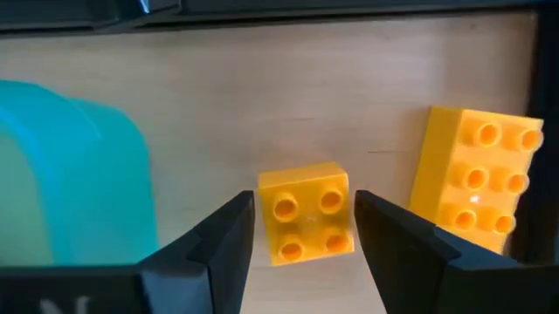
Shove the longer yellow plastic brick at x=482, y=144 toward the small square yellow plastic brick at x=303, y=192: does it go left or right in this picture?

left

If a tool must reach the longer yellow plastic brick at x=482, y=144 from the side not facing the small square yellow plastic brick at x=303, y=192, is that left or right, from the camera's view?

right

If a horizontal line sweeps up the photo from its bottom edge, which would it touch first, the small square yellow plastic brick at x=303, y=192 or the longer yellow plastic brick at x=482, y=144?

the small square yellow plastic brick

